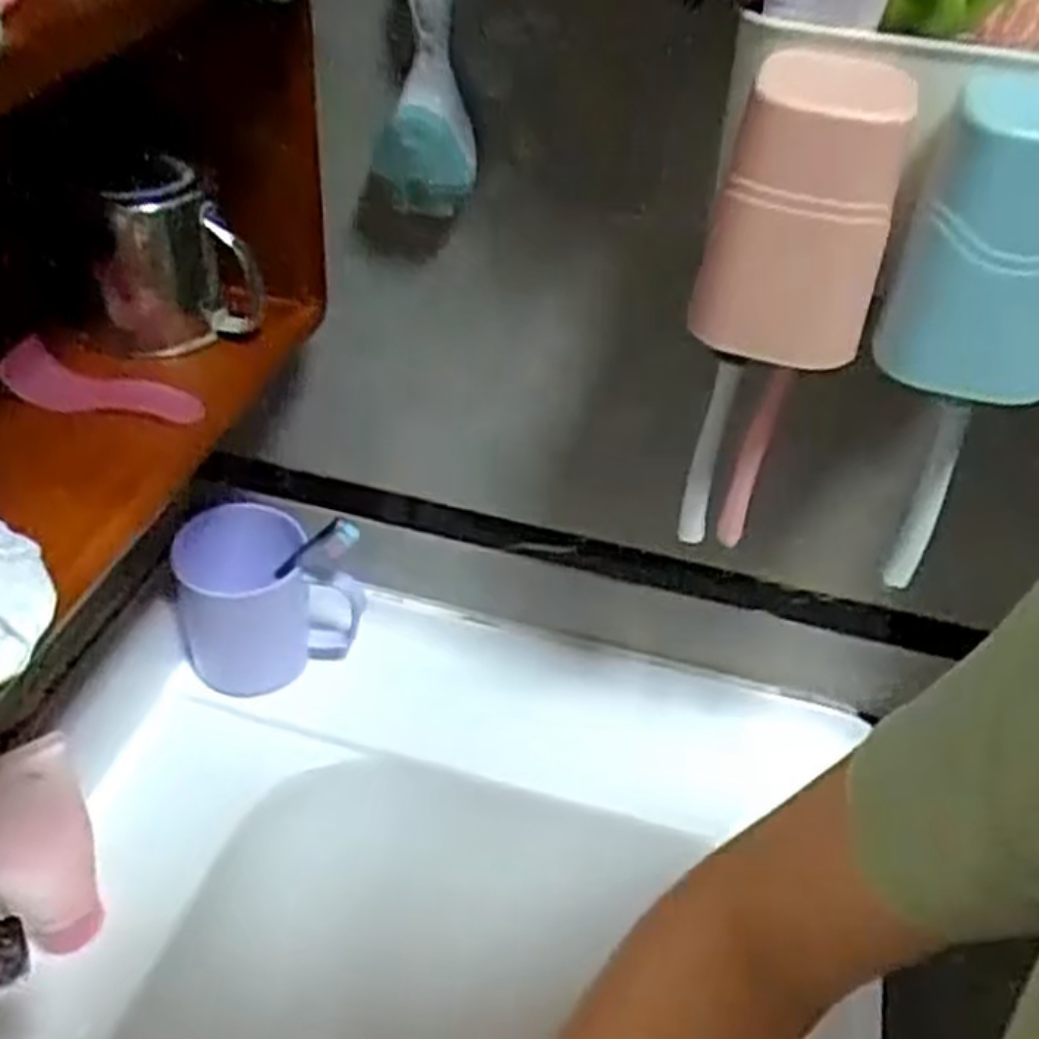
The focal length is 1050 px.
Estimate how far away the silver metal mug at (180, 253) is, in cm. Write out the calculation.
Edge pixels: (165, 152), (165, 357)
True size ≈ 10.0 cm
Size in the image = 357 − 152 = 205 px
Distance from the camera = focal length × true size / size in the image = 1050 × 10.0 / 205 = 51.2 cm
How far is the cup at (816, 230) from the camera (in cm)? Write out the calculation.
Edge pixels: (843, 52), (762, 363)
True size ≈ 11.5 cm
Size in the image = √((843 − 762)² + (363 − 52)²) = 321 px
Distance from the camera = focal length × true size / size in the image = 1050 × 11.5 / 321 = 37.6 cm
